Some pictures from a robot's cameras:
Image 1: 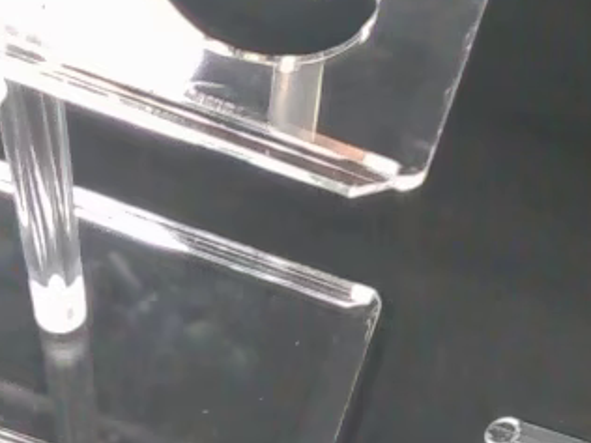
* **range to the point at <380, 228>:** 43 cm.
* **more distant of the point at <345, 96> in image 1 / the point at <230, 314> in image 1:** The point at <230, 314> in image 1.
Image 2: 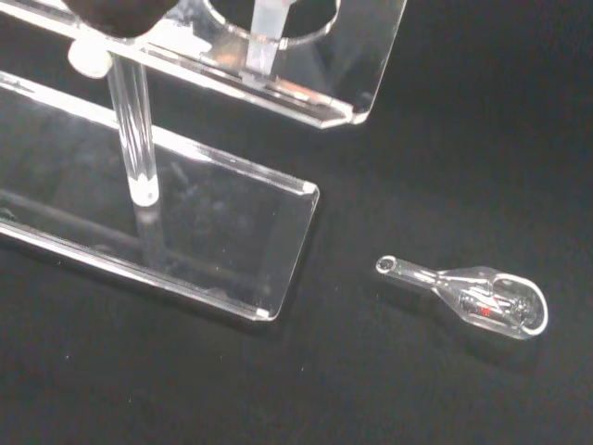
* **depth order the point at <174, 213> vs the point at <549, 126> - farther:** The point at <549, 126>.
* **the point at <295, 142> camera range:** 39 cm.
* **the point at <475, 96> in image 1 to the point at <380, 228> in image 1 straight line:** 8 cm.
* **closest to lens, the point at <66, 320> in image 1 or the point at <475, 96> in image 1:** The point at <66, 320> in image 1.
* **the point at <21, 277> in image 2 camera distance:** 32 cm.
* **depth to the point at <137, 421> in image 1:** 38 cm.
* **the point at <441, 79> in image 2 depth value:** 44 cm.
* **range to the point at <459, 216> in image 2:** 39 cm.
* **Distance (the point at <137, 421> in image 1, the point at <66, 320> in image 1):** 4 cm.
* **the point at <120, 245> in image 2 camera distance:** 33 cm.
